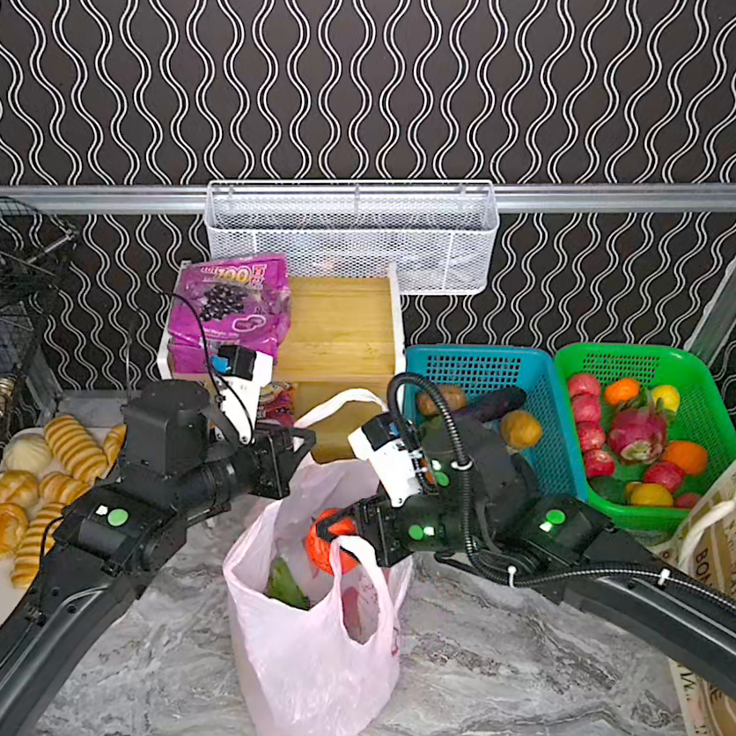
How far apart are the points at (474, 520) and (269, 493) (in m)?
0.196
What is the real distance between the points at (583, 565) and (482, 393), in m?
0.730
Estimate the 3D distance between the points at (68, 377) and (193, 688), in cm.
66.3
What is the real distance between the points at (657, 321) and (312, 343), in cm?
67.4
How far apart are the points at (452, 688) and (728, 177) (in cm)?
82.6
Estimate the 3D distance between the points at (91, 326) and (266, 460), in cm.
68.5
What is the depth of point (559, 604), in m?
0.551
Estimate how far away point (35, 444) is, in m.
1.108
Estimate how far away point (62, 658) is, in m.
0.466
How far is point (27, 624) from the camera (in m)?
0.457
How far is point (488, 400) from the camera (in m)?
1.196
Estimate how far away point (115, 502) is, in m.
0.528
